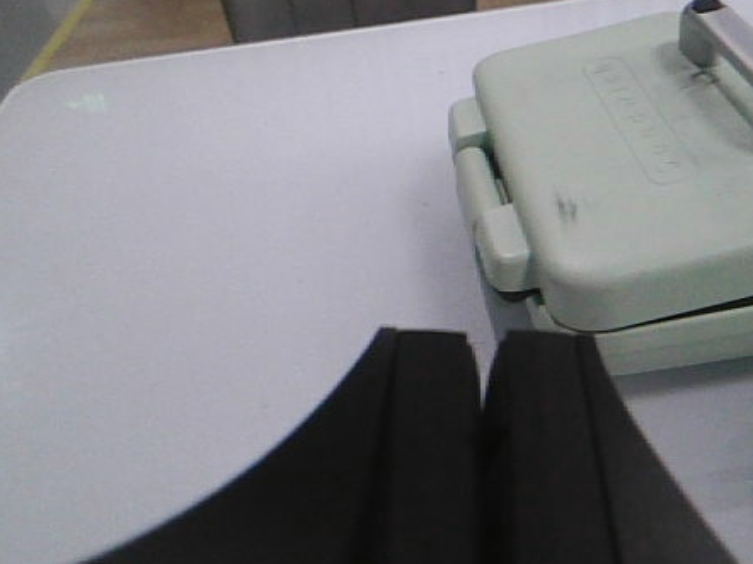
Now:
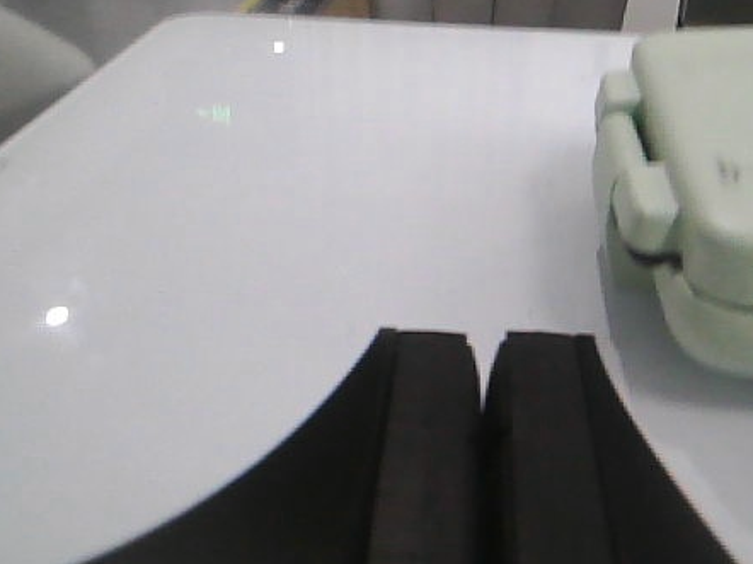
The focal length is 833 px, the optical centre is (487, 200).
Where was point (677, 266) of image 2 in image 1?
[539, 298]
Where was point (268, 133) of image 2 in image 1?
[146, 201]
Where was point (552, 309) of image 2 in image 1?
hidden
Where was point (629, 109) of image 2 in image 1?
[477, 142]
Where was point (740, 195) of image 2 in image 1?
[578, 232]
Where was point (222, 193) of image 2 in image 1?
[114, 281]
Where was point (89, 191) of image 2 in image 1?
out of view
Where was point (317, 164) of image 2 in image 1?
[201, 227]
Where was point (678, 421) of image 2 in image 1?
hidden
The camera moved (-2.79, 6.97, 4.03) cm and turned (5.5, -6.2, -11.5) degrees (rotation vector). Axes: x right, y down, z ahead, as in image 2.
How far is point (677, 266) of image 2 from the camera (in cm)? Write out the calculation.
Match in image 1: (539, 298)
Lens distortion: small
Corrected for the turn = (539, 298) rotated by (-5.5, 6.2, 11.5) degrees = (602, 399)
Disparity in y = 399 - 266 = 133 px
Pixels from centre = 399 - 200 = 199 px
Depth = (focal length * move down - pixels from centre * move ahead) / disparity = (833 * 6.97 - 199 * 4.03) / 133 = (5806.01 - 801.97) / 133 = 5004.04 / 133 = 37.6 cm
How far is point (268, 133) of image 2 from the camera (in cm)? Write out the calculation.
Match in image 1: (146, 201)
Lens distortion: small
Corrected for the turn = (146, 201) rotated by (-5.5, 6.2, 11.5) degrees = (245, 222)
Disparity in y = 222 - 133 = 89 px
Pixels from centre = 222 - 200 = 22 px
Depth = (focal length * move down - pixels from centre * move ahead) / disparity = (833 * 6.97 - 22 * 4.03) / 89 = (5806.01 - 88.66) / 89 = 5717.35 / 89 = 64.2 cm
